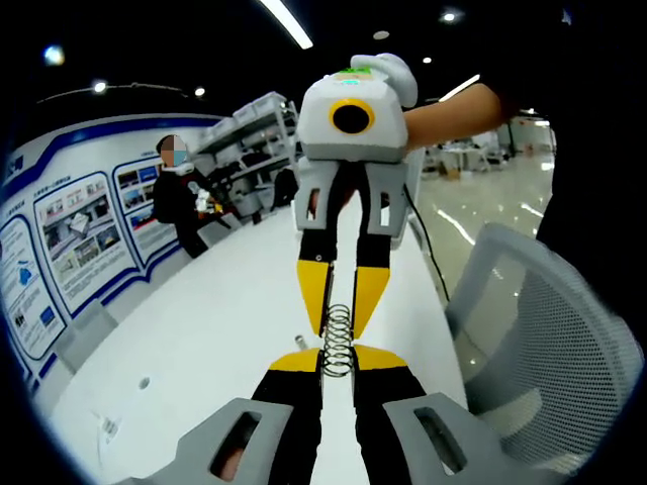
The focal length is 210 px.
From the viewpoint of this shot, is point <385, 298> under 0.55ft away? Return a boolean.
Answer: false
distance camera point <257, 139>
Answer in feet. A rough figure will do.
Answer: It's roughly 11ft from the lens.
Let me check the distance from point <171, 315> to point <379, 331>. Answer in feet. A rough figure will do.
Answer: Estimated: 2ft.
